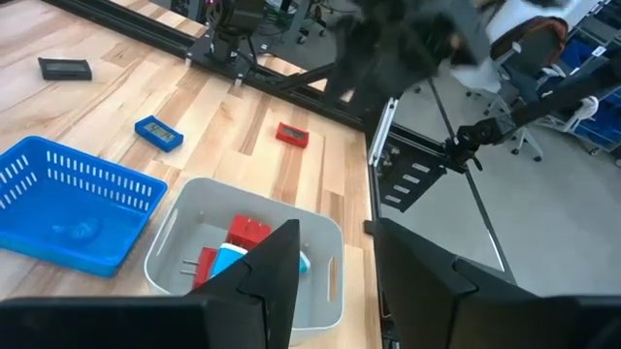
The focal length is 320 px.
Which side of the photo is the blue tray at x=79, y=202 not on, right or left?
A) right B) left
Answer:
A)
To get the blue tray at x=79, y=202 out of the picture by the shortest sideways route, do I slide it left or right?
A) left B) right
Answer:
A)
